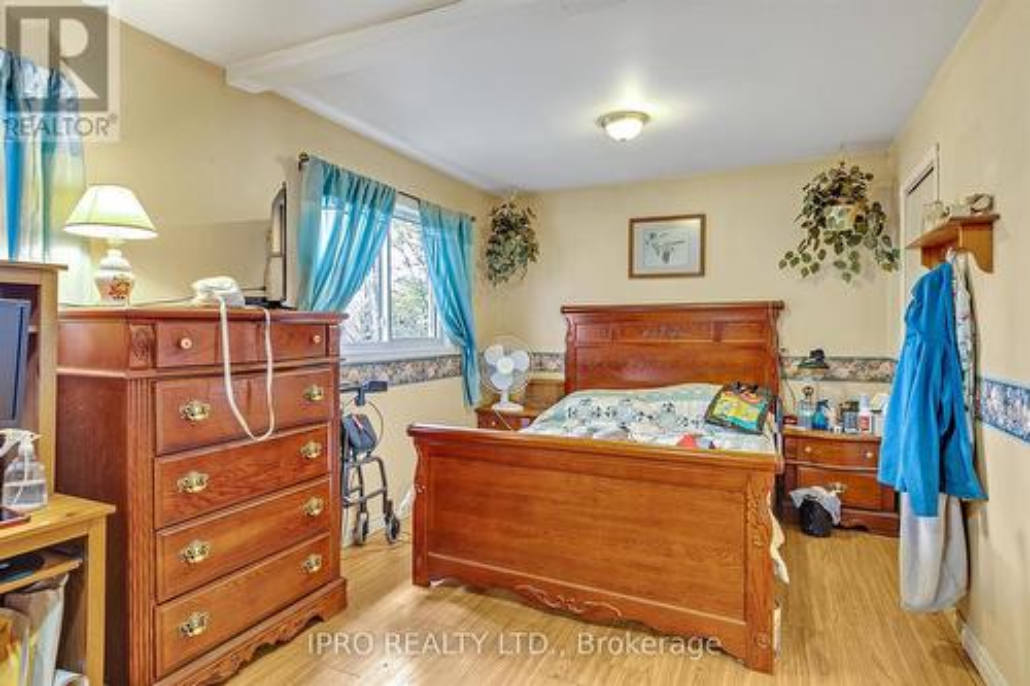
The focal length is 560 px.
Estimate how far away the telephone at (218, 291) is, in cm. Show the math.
Edges: (193, 291), (241, 291)
Real size parallel to the image plane ≈ 16.9 cm
Size in pixels = 241 - 193 = 48 px
Depth = focal length * real size / size in pixels = 560 * 16.9 / 48 = 197.2 cm
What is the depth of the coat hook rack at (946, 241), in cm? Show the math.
Edges: (908, 247), (994, 247)
Real size parallel to the image plane ≈ 30.2 cm
Size in pixels = 994 - 908 = 86 px
Depth = focal length * real size / size in pixels = 560 * 30.2 / 86 = 196.7 cm
